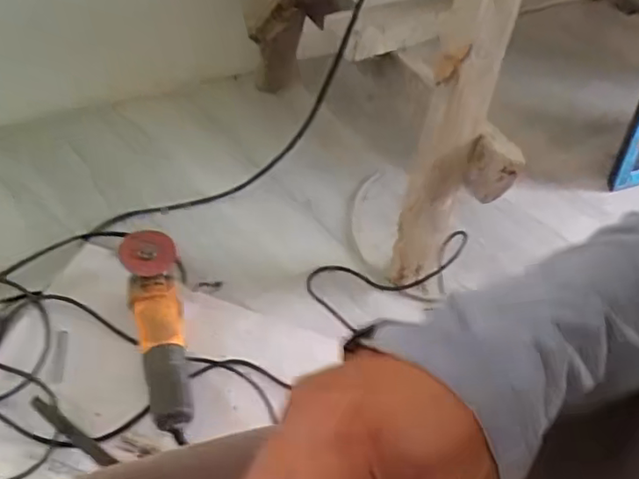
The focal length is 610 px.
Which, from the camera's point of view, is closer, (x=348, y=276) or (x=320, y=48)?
(x=348, y=276)

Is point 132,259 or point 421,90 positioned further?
point 421,90

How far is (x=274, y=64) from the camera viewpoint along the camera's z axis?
4.253 ft

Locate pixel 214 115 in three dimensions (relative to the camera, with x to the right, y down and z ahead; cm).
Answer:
(-26.3, -31.2, 153.8)

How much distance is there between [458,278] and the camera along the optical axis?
1.042 meters

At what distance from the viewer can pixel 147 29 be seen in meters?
1.300

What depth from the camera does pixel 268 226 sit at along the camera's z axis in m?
1.064

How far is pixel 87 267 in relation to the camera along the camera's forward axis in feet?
3.031

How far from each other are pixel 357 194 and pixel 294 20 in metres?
0.346

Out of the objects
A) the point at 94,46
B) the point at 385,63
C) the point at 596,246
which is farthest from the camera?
the point at 94,46

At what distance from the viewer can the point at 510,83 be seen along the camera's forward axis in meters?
1.493

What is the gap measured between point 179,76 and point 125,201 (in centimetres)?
54.8

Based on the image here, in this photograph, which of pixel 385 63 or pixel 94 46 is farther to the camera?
pixel 94 46

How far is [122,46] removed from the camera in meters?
1.407

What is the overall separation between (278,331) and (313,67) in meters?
0.720

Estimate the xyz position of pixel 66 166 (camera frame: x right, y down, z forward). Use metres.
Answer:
(-0.430, -0.124, 1.039)

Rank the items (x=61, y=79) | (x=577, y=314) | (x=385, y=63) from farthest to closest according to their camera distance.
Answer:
1. (x=61, y=79)
2. (x=385, y=63)
3. (x=577, y=314)

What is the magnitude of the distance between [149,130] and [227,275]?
398 millimetres

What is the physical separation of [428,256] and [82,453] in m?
0.594

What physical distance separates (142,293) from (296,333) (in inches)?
9.38

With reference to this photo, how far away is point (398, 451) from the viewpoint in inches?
7.81

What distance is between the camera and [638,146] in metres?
1.381

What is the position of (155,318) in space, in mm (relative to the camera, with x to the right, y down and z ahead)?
(-228, 111, 854)
